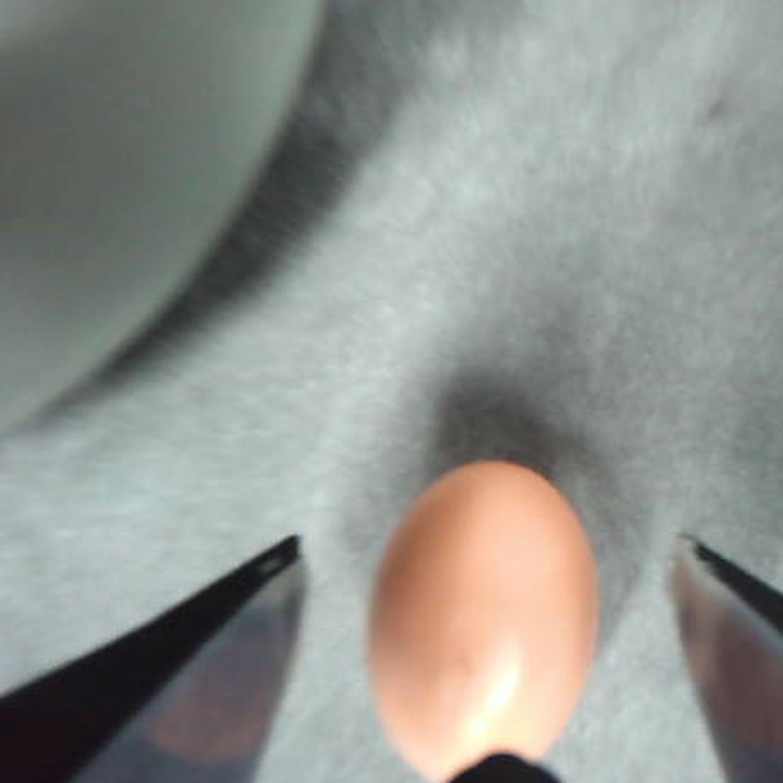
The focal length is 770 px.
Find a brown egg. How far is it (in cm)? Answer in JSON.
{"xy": [483, 626], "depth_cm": 12.9}
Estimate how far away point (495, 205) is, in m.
0.17
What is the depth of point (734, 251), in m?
0.17
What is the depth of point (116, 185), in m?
0.14
